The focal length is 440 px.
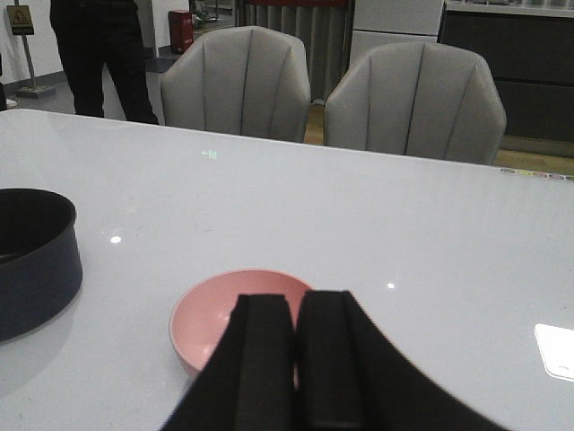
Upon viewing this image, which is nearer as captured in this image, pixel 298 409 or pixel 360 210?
pixel 298 409

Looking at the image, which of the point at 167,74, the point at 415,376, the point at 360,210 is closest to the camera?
the point at 415,376

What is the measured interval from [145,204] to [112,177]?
0.125m

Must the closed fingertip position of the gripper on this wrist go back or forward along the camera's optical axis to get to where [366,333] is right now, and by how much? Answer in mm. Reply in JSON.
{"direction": "back", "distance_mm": 25}

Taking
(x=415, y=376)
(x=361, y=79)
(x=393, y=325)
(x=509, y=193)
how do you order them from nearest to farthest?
(x=415, y=376)
(x=393, y=325)
(x=509, y=193)
(x=361, y=79)

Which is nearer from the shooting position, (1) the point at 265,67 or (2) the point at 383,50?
(2) the point at 383,50

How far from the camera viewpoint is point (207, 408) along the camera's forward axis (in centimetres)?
7.1

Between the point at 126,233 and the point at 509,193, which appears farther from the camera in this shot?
the point at 509,193

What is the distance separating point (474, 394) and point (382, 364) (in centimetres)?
35.2

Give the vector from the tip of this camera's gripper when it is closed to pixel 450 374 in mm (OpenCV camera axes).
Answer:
(144, 118, 277)

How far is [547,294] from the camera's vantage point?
50.0 cm

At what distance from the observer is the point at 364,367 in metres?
0.081

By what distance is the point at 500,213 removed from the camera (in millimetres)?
668

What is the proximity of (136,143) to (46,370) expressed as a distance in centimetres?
58.2

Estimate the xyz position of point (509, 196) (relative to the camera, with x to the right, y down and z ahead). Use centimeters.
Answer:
(36.7, -1.4, 72.4)

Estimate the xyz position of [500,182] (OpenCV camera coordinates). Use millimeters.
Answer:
(374, -38, 771)

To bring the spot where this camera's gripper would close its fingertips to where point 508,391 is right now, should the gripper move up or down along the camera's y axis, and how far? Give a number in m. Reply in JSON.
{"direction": "down", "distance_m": 0.127}

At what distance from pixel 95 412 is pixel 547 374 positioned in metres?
0.386

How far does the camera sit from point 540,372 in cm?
40.0

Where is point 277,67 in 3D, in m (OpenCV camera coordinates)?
(-0.020, -0.406, 1.311)

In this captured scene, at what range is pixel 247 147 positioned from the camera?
89.2cm

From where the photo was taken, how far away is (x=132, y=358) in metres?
0.398

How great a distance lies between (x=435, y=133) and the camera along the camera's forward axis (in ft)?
3.946

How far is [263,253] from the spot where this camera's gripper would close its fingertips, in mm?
439

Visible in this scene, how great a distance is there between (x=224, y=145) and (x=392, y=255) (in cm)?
46.5

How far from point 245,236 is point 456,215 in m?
0.318

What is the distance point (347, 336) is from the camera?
3.57 inches
